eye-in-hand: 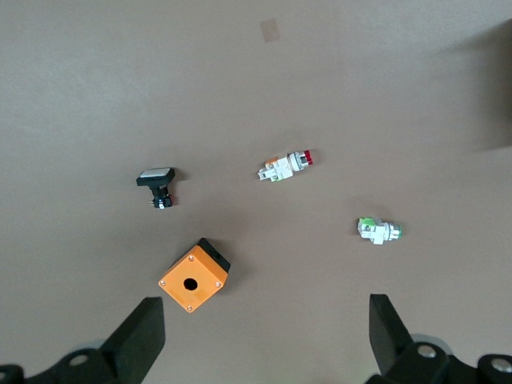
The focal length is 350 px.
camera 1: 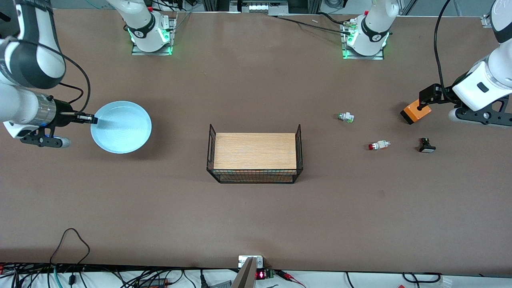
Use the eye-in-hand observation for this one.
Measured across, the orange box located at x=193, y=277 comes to four inches.
